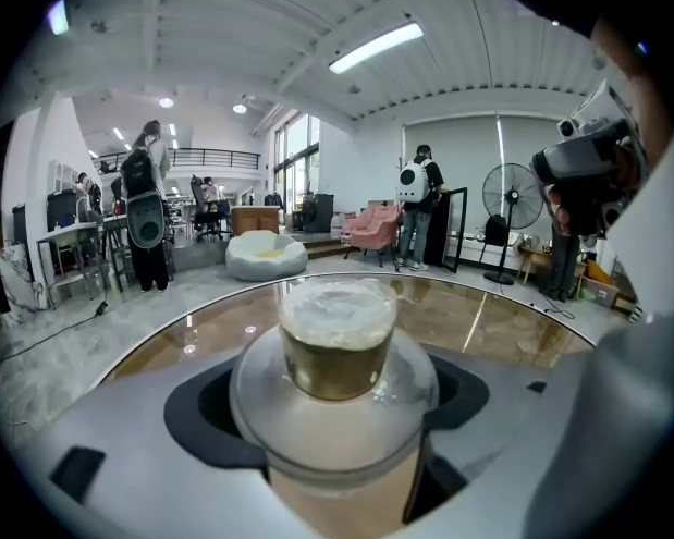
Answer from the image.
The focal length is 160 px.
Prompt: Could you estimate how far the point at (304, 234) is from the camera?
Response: 3.390 m

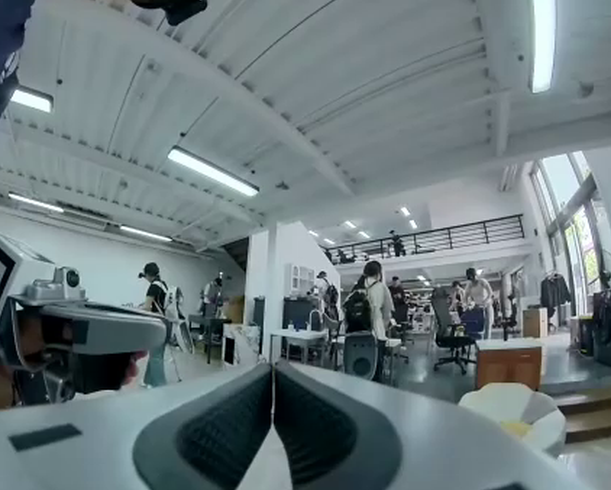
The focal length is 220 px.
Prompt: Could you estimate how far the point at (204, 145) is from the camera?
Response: 2.282 m

